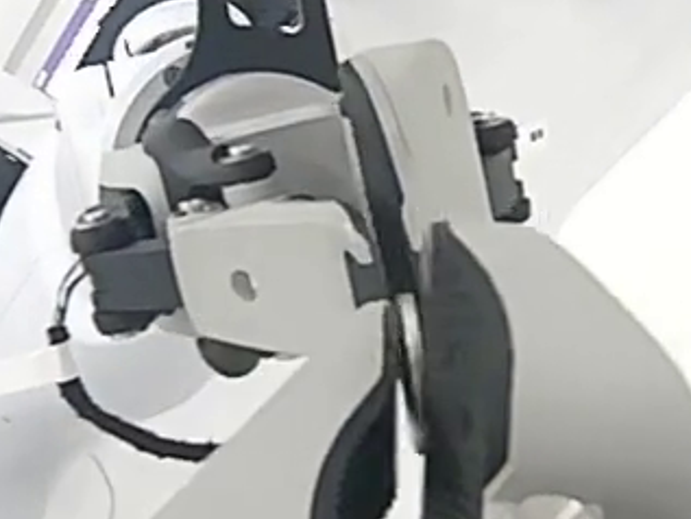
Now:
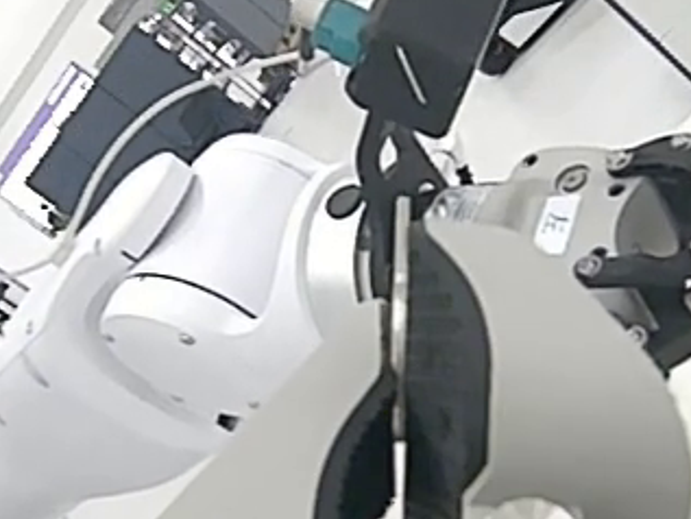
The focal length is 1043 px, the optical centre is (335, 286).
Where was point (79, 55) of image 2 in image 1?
out of view
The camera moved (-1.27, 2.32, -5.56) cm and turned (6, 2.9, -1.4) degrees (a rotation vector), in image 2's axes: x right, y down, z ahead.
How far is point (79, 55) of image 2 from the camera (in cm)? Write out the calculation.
In image 1: out of view, so can't triangulate
Depth ≈ 682.1 cm
